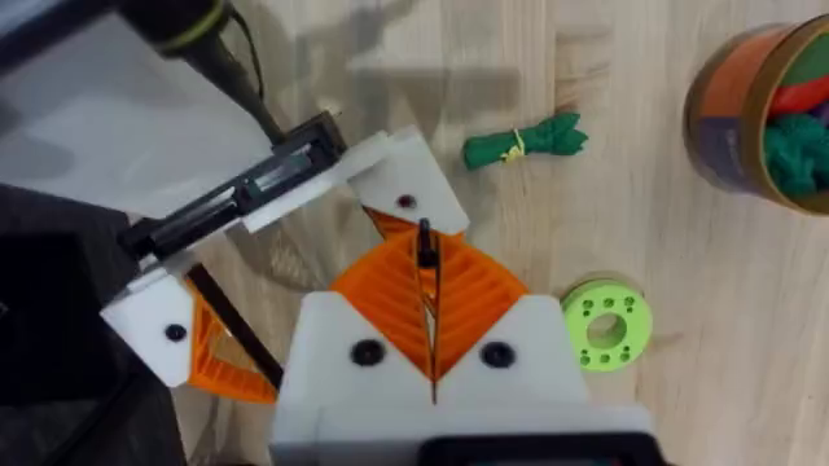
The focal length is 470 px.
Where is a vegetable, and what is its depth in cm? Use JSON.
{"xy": [526, 143], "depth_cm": 37.8}
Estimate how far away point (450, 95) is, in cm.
38.3
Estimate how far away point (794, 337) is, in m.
0.474
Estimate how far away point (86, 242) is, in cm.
124.6
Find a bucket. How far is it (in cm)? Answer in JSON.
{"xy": [726, 105], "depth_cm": 34.2}
